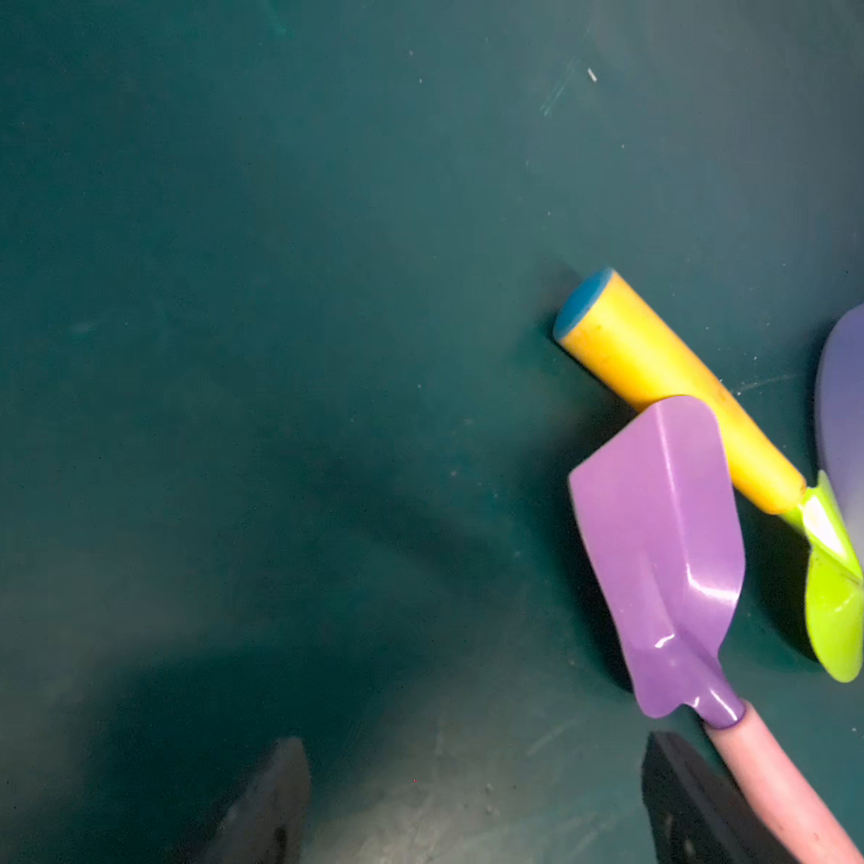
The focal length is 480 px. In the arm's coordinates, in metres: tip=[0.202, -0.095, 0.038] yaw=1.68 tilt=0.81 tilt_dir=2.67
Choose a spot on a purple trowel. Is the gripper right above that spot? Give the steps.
Purple trowel: at (651, 487)
Where the gripper would land: (423, 708)
Gap right in the picture ≈ 0.064 m
Gap up in the picture ≈ 0.053 m
Picture right, in the arm's axes = (cos(yaw), sin(yaw)) = (cos(1.68), sin(1.68)) = (-0.109, 0.994)
Picture up, in the arm's axes = (-sin(yaw), cos(yaw)) = (-0.994, -0.109)
Move = gap right × picture right + gap up × picture up = 0.064 × (-0.109, 0.994) + 0.053 × (-0.994, -0.109) = (-0.060, 0.058) m
New position = tip + move = (0.202, -0.095) + (-0.060, 0.058) = (0.142, -0.037) m
Distance to move = √((-0.060)² + 0.058²) = 0.083 m
Lined up (within 0.02 m)? 0.083 ≥ 0.02, so no
